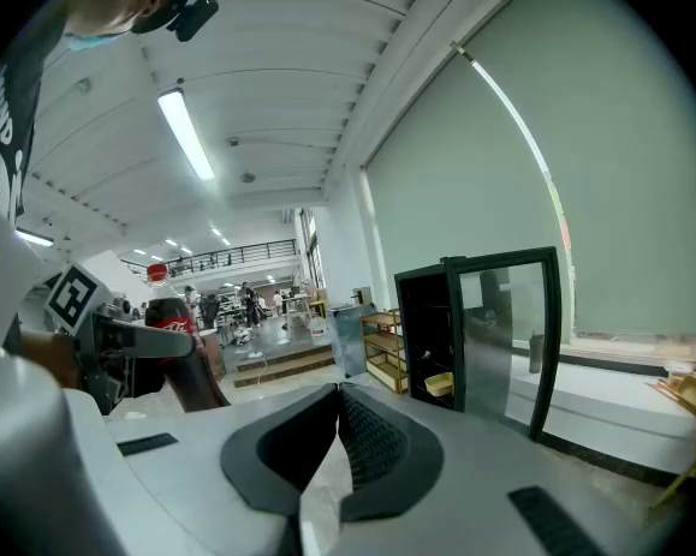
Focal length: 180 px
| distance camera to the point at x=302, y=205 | 337 centimetres |
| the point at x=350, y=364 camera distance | 204 centimetres |
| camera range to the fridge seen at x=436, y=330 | 92 centimetres |
